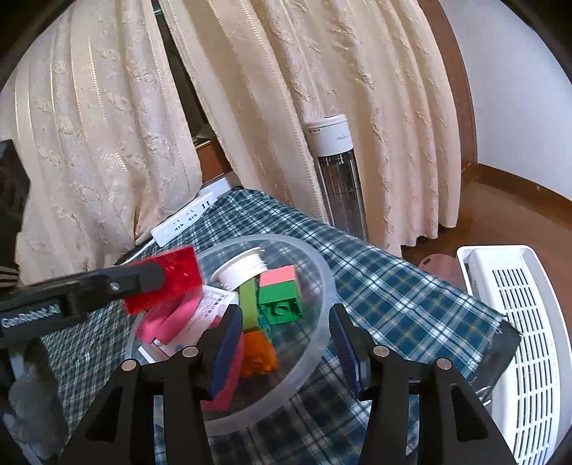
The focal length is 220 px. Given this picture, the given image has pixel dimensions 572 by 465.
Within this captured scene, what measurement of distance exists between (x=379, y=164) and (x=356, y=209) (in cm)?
22.0

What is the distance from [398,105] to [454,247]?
0.86 meters

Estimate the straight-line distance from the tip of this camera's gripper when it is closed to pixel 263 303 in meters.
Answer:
0.05

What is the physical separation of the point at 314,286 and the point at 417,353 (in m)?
0.12

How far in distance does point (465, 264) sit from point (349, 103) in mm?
627

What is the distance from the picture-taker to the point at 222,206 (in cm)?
51.7

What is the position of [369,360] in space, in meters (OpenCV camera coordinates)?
(0.031, 0.041, 0.072)

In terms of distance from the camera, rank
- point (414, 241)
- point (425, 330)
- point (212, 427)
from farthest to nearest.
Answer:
1. point (414, 241)
2. point (425, 330)
3. point (212, 427)

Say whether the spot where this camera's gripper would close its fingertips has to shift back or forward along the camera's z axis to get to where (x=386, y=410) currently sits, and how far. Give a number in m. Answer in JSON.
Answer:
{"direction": "back", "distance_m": 0.082}

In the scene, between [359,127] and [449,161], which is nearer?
[359,127]

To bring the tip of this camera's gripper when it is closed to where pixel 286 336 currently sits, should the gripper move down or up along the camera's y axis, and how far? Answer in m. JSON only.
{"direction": "down", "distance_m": 0.035}

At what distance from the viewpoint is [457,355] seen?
0.10 metres

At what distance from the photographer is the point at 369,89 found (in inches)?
20.87

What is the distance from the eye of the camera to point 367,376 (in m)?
0.07

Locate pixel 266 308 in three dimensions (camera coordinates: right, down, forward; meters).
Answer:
(-0.017, 0.047, 0.177)

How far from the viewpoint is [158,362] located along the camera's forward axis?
6.9 centimetres

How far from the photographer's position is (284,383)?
0.11 m

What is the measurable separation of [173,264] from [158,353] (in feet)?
0.27

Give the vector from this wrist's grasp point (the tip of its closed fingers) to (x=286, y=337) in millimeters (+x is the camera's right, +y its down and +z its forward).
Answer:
(-2, 36, 49)

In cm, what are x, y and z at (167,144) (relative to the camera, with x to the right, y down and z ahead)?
(-25.4, -22.7, 37.6)

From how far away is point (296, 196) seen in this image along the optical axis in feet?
1.90

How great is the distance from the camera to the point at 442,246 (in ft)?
3.51

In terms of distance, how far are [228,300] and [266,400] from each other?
101mm

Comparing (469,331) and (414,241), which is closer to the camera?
(469,331)

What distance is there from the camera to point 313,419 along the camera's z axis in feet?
0.37

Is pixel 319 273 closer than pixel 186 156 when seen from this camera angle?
Yes

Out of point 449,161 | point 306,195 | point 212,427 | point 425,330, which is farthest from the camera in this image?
point 449,161
